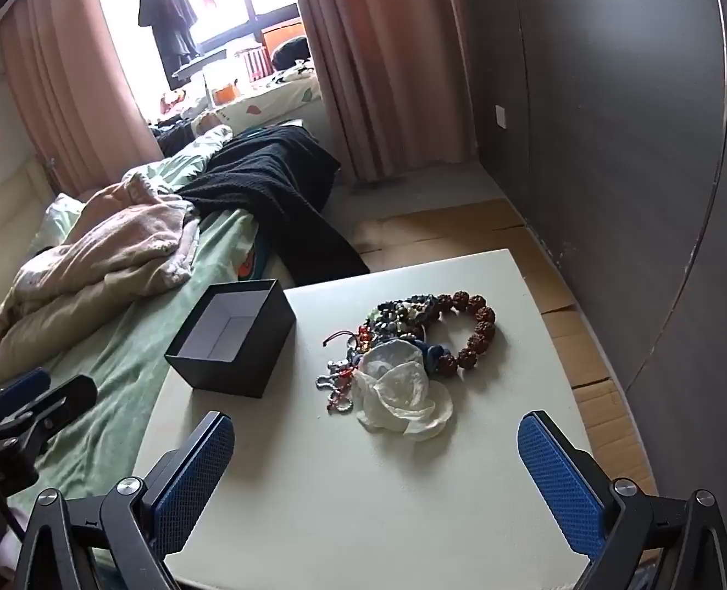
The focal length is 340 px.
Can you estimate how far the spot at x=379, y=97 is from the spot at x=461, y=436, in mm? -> approximately 1526 millimetres
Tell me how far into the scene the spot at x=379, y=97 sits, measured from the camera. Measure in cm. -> approximately 137 centimetres
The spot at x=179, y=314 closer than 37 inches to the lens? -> yes
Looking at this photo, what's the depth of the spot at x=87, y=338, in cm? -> approximately 50 centimetres
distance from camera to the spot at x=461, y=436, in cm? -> approximately 24 centimetres
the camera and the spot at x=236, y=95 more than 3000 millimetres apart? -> no
